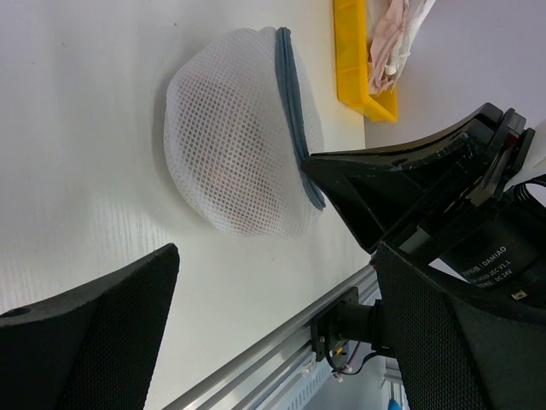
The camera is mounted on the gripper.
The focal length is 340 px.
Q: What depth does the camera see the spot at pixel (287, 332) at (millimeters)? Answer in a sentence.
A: The distance between the lens and the spot at pixel (287, 332) is 466 millimeters.
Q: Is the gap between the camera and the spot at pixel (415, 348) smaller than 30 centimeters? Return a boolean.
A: true
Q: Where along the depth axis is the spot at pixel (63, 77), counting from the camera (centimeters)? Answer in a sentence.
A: The spot at pixel (63, 77) appears at a camera distance of 22.5 centimeters.
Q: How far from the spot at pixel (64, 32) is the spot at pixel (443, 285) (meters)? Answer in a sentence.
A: The actual distance between the spot at pixel (443, 285) and the spot at pixel (64, 32) is close to 0.274 meters.
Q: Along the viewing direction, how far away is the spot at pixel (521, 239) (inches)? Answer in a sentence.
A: The distance between the lens and the spot at pixel (521, 239) is 6.5 inches.
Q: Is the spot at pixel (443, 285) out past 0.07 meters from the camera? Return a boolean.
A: true
